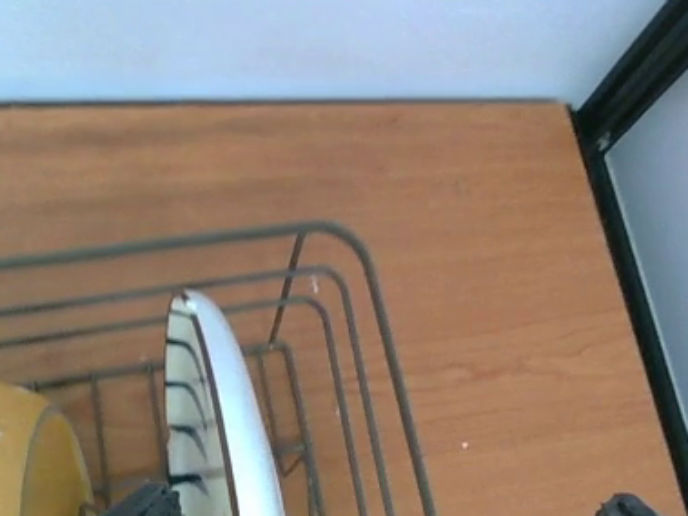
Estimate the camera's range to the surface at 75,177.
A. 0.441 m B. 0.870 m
A.
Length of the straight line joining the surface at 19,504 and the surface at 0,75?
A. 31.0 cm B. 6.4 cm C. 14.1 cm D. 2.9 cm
A.
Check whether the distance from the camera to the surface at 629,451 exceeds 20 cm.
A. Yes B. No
A.
